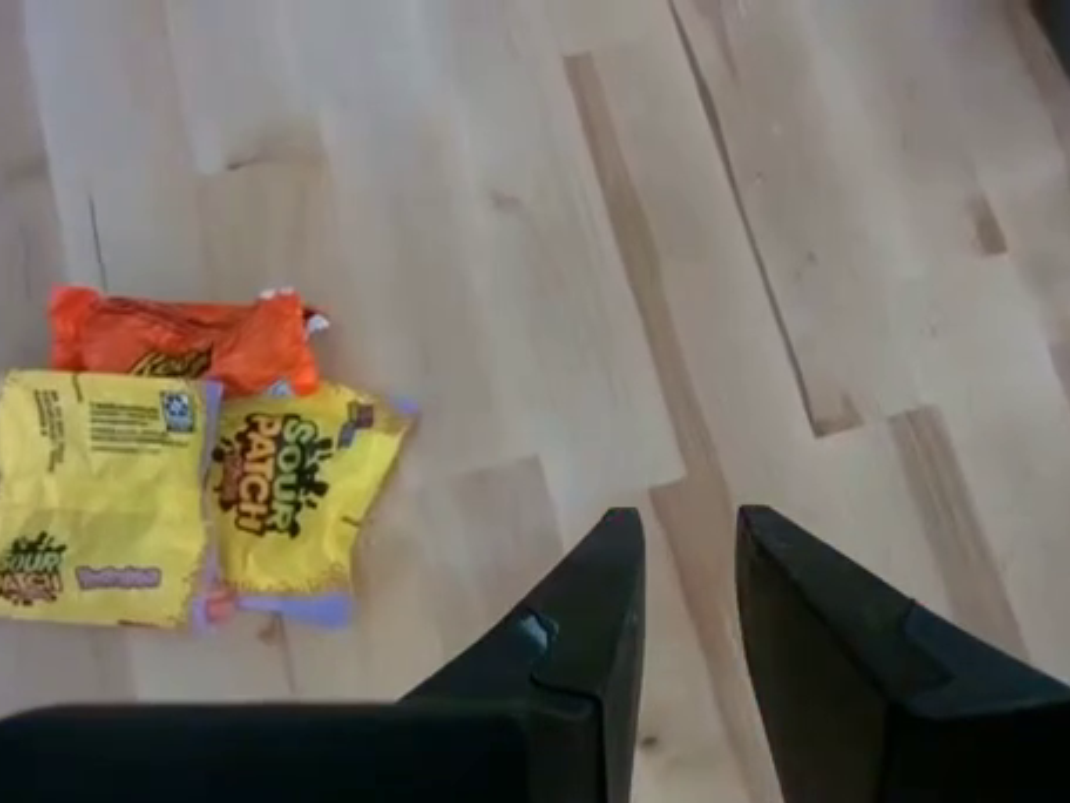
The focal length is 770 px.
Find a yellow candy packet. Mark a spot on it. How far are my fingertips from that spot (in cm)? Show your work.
Where the fingertips would meet: pixel (708, 547), depth ~ 10.9 cm
Yellow candy packet: pixel (99, 559), depth ~ 21.9 cm
Forward = object depth - fingertip depth = 21.9 - 10.9 = 11.0 cm
Right of the fingertips ~ -16.5 cm
Down from the fingertips ~ 2.3 cm
Total distance = sqrt(forward**2 + right**2 + down**2) = sqrt(11.0**2 + (-16.5)**2 + 2.3**2) = 20.0 cm
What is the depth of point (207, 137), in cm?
25.8
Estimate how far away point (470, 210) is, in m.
0.258
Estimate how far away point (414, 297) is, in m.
0.252
